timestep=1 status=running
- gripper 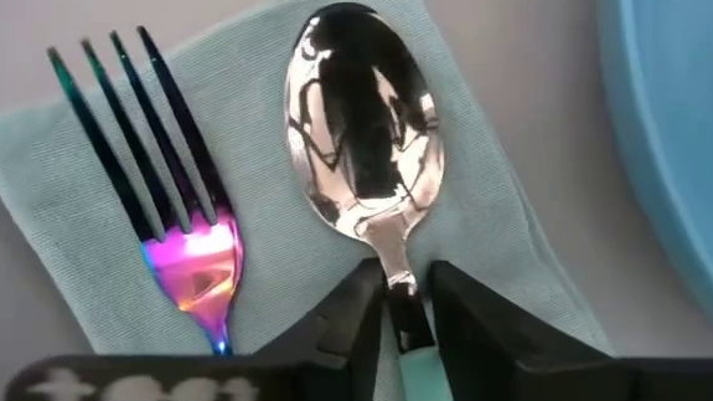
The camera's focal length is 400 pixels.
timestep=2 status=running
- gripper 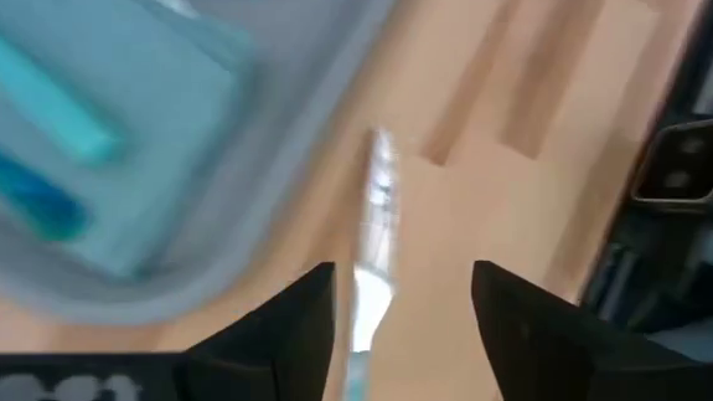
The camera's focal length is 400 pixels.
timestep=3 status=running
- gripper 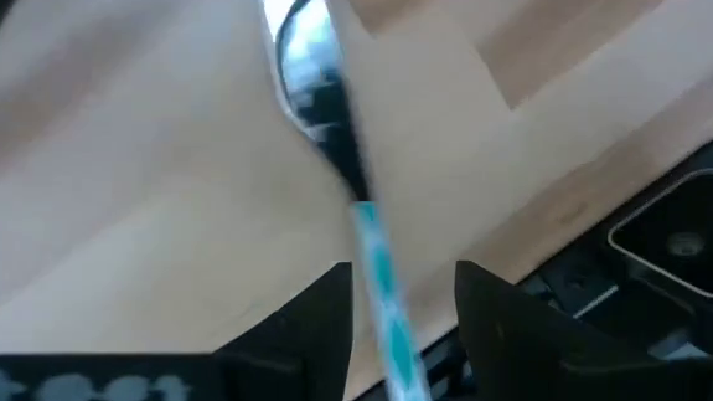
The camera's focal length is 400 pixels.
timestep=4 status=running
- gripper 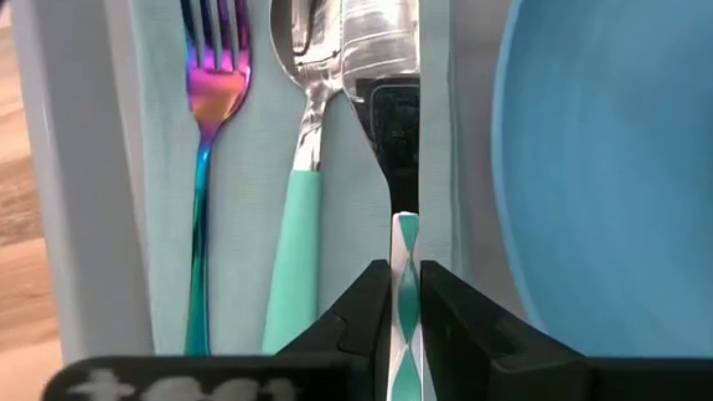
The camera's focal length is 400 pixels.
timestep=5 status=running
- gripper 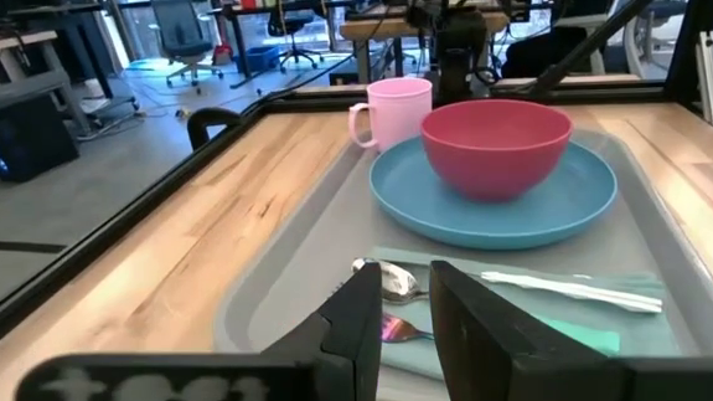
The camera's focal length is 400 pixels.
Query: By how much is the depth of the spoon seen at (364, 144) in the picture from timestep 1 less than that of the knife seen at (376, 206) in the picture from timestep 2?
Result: 10.4 cm
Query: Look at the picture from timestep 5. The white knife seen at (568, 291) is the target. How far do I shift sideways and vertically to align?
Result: 13.9 cm right, 10.6 cm down
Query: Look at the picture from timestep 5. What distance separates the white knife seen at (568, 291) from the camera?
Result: Around 30.4 cm
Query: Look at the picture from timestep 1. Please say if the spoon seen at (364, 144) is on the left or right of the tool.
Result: Left
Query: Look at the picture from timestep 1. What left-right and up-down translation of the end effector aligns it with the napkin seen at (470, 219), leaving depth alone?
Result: 1.6 cm right, 1.7 cm up
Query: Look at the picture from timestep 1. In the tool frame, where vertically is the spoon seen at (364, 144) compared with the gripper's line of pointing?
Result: 3.7 cm up
